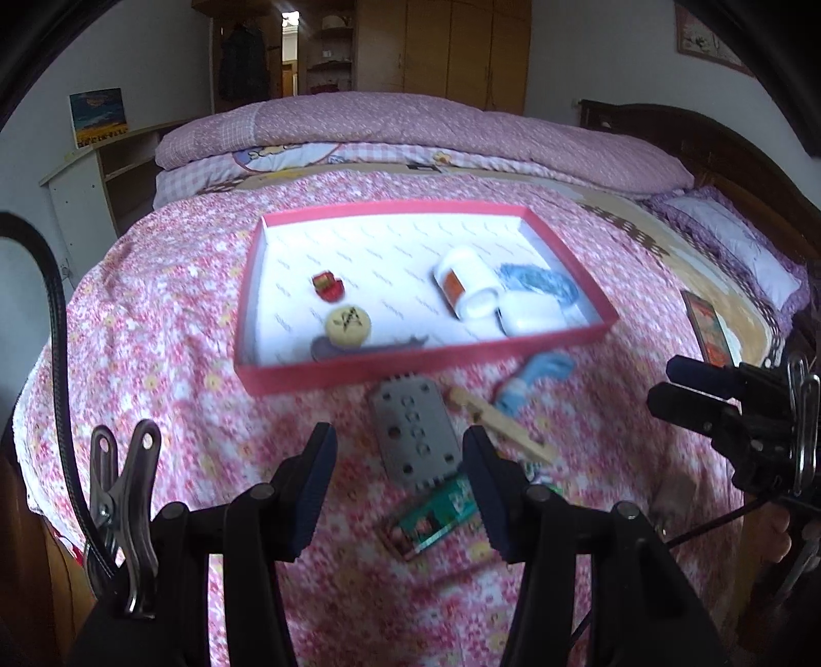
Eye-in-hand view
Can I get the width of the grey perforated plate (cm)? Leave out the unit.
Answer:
4.3
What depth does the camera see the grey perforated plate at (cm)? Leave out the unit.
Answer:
16.5
